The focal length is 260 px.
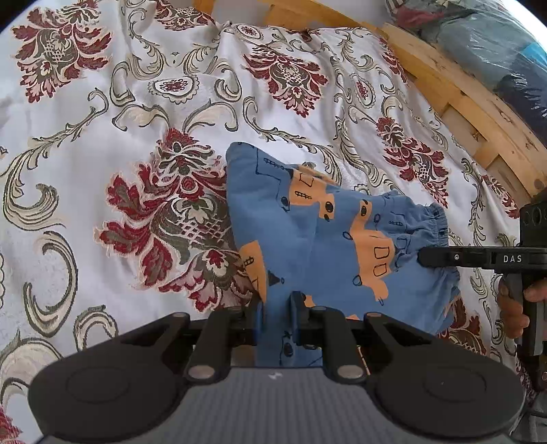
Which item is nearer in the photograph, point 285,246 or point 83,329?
point 83,329

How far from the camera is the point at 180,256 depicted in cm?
16.7

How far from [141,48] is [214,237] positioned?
0.32 meters

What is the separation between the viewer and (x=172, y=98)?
0.782 feet

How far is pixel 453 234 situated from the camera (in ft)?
1.04

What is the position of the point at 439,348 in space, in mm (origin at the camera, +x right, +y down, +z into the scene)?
(50, 35, 61)

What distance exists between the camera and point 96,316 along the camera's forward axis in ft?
0.37

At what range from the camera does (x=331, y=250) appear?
0.616 ft

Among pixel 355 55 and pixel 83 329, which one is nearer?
pixel 83 329

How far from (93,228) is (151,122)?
13.1cm

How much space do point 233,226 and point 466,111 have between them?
2.150 feet

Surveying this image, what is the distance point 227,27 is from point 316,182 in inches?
16.00

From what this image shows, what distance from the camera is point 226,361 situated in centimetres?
6.4

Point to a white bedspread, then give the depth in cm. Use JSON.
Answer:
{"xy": [103, 143], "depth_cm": 17.8}

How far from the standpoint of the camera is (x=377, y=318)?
8.9 cm

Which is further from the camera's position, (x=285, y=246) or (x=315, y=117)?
(x=315, y=117)

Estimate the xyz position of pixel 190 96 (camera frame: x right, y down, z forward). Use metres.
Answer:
(-0.099, -0.161, 0.250)

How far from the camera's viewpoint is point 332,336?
0.08m
